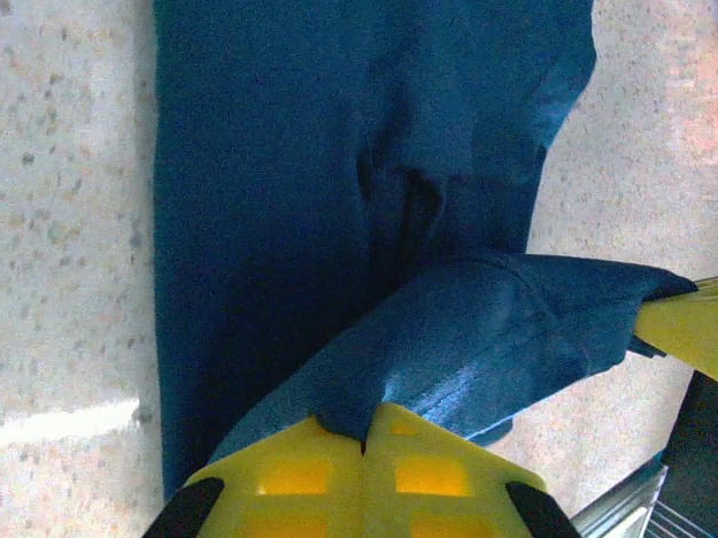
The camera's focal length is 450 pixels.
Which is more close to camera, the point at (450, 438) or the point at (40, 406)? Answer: the point at (450, 438)
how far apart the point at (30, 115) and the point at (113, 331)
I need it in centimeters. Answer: approximately 7.5 centimeters
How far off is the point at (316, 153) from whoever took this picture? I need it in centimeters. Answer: approximately 17.1 centimeters
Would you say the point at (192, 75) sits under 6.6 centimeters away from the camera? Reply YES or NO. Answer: NO
